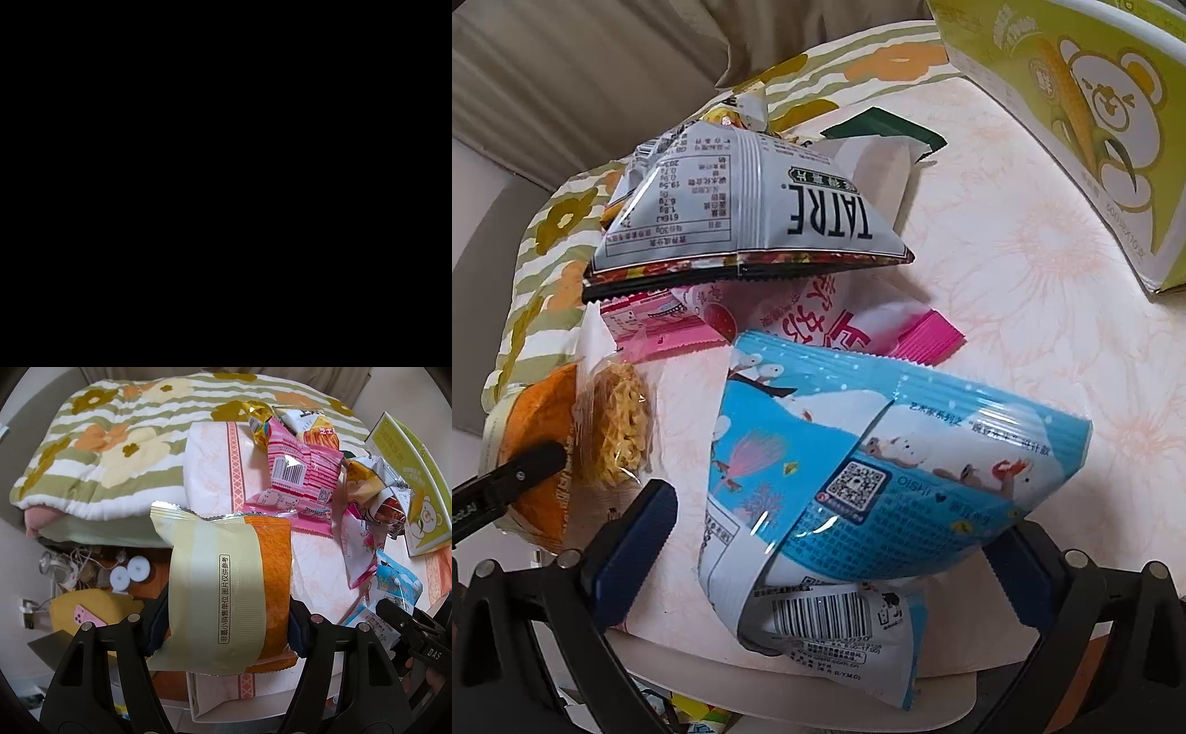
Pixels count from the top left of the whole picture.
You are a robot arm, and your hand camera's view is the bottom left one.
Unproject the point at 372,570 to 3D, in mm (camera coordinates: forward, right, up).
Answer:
(153, 178, -36)

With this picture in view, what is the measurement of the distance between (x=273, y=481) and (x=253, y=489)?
52 millimetres

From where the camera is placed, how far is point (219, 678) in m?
0.136

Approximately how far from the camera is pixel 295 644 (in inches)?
2.72

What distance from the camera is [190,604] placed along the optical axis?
0.074m

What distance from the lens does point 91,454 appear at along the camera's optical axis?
1.334 feet

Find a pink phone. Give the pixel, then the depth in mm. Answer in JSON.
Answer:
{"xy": [88, 615], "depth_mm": 396}

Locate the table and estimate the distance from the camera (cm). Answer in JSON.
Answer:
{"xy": [314, 564], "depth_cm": 18.2}

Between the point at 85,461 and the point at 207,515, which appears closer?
the point at 207,515

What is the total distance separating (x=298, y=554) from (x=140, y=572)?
0.797m

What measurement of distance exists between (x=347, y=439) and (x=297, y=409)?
660mm

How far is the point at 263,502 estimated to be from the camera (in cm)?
17.9

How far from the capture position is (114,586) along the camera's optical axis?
0.764 metres

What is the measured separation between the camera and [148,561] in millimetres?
825

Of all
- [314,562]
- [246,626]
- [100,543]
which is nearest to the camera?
[246,626]

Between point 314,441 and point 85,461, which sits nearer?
point 314,441

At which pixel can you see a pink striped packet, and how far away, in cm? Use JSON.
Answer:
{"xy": [299, 472], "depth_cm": 15.5}

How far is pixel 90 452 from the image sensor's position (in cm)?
40.6

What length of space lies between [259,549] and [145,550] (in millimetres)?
868

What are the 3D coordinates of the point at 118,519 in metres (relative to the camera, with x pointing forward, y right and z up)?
(0.401, -0.288, 0.057)

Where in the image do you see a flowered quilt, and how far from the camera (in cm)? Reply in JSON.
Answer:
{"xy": [107, 446], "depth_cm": 45.4}

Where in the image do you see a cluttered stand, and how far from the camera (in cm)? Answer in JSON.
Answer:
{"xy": [157, 567], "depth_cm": 82.7}
